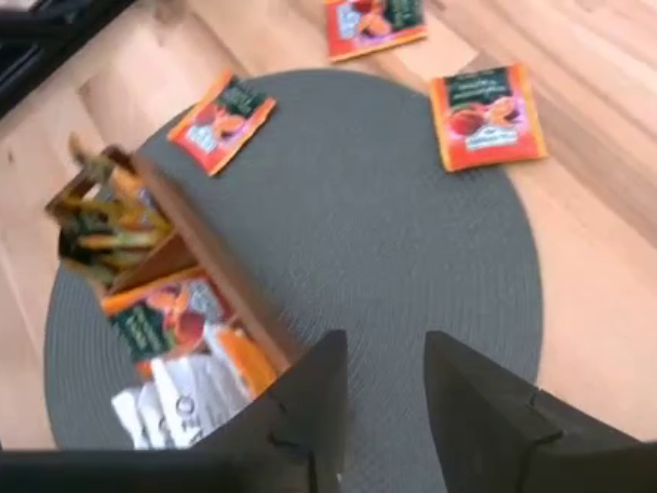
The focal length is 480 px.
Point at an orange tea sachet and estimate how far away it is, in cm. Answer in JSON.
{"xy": [484, 104], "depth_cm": 32.2}
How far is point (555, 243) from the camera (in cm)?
28.9
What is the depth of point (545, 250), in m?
0.289
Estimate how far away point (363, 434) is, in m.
0.289
